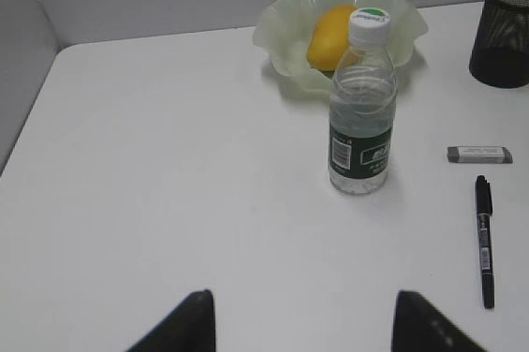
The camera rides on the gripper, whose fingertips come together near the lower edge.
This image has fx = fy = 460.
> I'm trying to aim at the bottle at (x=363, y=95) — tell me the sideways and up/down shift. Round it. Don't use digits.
right by five centimetres, up by two centimetres
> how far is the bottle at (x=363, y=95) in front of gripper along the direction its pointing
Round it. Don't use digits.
twenty-eight centimetres
